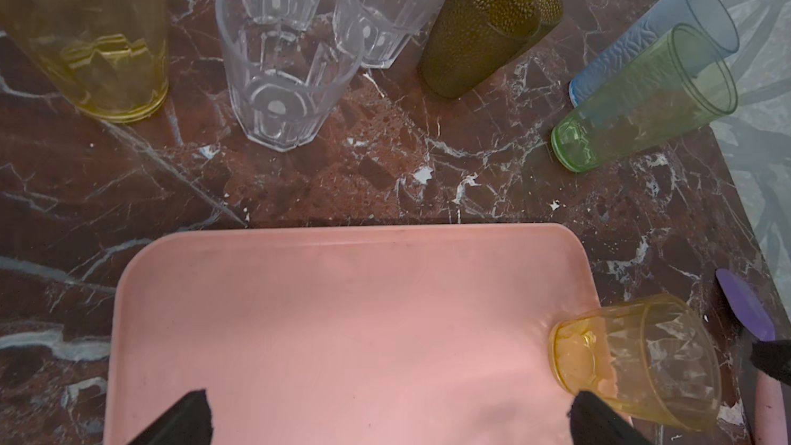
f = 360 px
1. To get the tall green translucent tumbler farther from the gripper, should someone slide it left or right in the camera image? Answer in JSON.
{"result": "right"}
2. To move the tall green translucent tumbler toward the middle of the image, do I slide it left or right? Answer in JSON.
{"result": "left"}
